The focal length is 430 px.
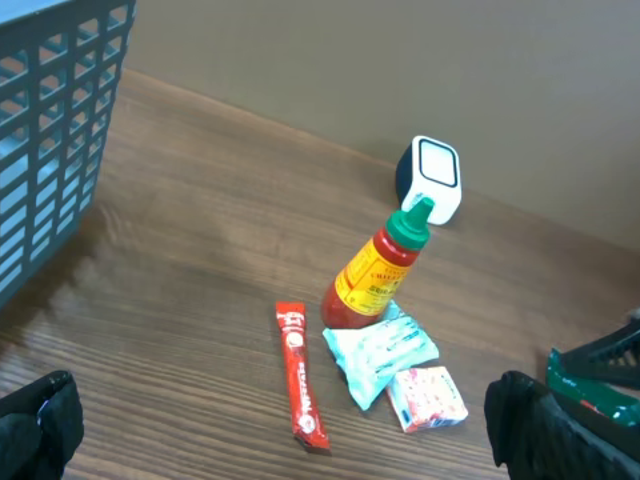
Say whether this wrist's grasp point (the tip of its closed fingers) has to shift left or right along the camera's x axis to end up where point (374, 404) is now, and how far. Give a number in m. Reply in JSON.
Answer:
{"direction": "right", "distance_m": 0.062}

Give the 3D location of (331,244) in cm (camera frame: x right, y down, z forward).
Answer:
(1.4, 0.6, 58.7)

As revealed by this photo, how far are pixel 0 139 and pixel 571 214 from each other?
3.161ft

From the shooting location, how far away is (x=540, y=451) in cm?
8.4

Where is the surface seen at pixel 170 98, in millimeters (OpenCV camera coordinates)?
(-243, -229, 683)

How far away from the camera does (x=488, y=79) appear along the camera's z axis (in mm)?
720

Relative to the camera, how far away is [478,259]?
70.6cm

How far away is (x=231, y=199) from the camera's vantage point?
57.2 centimetres

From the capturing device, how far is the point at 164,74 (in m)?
0.71

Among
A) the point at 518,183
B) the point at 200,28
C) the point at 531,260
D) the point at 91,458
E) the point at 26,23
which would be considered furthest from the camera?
the point at 518,183

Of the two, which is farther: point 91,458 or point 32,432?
point 91,458

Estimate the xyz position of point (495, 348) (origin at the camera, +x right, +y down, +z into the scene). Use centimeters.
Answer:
(22.5, 14.1, 57.3)

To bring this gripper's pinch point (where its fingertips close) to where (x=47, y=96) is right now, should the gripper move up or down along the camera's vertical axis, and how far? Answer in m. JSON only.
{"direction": "up", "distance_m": 0.117}

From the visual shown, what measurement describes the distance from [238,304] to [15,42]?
322 millimetres

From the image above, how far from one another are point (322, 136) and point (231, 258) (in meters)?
0.37

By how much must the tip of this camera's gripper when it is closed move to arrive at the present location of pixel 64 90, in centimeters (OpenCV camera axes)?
(-15.1, -12.7, 16.2)

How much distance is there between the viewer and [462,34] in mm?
672

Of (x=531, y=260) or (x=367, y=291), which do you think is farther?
(x=531, y=260)

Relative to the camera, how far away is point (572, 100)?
0.74 meters

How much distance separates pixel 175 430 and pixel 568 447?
336 mm

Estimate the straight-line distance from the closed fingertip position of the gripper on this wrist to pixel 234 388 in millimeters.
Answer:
320

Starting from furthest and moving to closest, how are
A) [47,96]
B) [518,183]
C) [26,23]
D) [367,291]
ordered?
[518,183], [367,291], [47,96], [26,23]

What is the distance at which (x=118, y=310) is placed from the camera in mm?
396

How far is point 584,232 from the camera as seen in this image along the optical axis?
0.93m

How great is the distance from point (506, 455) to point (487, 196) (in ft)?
2.75

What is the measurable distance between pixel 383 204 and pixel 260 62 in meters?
0.30

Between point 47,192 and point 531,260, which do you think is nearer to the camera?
point 47,192
